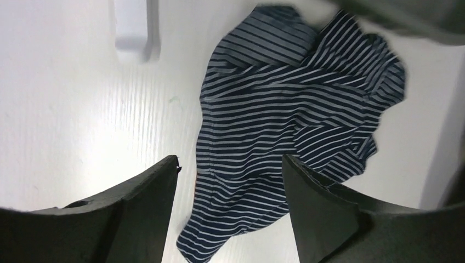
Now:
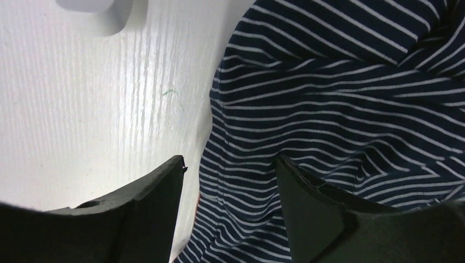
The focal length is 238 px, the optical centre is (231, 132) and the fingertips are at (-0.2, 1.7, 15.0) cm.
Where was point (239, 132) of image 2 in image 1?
[220, 115]
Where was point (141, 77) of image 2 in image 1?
[156, 91]
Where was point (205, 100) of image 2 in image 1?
[196, 102]
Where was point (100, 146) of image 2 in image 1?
[125, 141]
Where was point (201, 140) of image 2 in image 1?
[196, 129]
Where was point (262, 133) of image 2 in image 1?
[232, 114]
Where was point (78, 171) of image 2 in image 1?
[109, 162]
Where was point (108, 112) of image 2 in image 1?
[132, 115]
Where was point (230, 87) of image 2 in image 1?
[212, 87]
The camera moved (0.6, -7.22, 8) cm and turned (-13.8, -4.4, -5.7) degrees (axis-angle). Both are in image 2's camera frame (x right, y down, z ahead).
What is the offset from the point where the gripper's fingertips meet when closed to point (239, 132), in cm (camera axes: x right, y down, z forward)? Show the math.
Match in image 1: (220, 115)
Lens distortion: small
With the camera's turn undone = (220, 115) rotated by (13.8, 4.4, 5.7) degrees = (243, 55)
Parallax in y = 55 - 132 = -77 px
Pixels from centre = 55 - 132 = -77 px
Depth = (focal length · move down - pixels from centre · move ahead) / parallax = (238 · (-7.22) - (-77) · 8) / (-77) = (-1718.36 - (-616)) / (-77) = -1102.36 / (-77) = 14.3 cm
Right of the camera = (x - centre x) · depth / focal length = (239 - 231) · 14.3 / 238 = 0.5 cm
Down from the camera = (y - centre y) · depth / focal length = (132 - 132) · 14.3 / 238 = 0.0 cm
From the fingertips = (right, down, depth) - fingertips = (0.5, 0.0, 14.3) - (-0.2, 1.7, 15.0) = (0.7, -1.7, -0.7) cm
Would the fingertips close on that exact spot? maybe
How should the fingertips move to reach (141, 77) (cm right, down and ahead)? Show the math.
Match in image 1: (156, 91)
Lens distortion: small
With the camera's turn undone = (156, 91) rotated by (13.8, 4.4, 5.7) degrees = (178, 23)
Parallax in y = 23 - 77 = -54 px
Pixels from centre = 23 - 132 = -109 px
Depth = (focal length · move down - pixels from centre · move ahead) / parallax = (238 · (-7.22) - (-109) · 8) / (-54) = (-1718.36 - (-872)) / (-54) = -846.36 / (-54) = 15.7 cm
Right of the camera = (x - centre x) · depth / focal length = (141 - 231) · 15.7 / 238 = -5.9 cm
Down from the camera = (y - centre y) · depth / focal length = (77 - 132) · 15.7 / 238 = -3.6 cm
From the fingertips = (right, down, depth) - fingertips = (-5.9, -3.6, 15.7) - (-0.2, 1.7, 15.0) = (-5.7, -5.3, 0.7) cm
Would the fingertips close on that exact spot? no
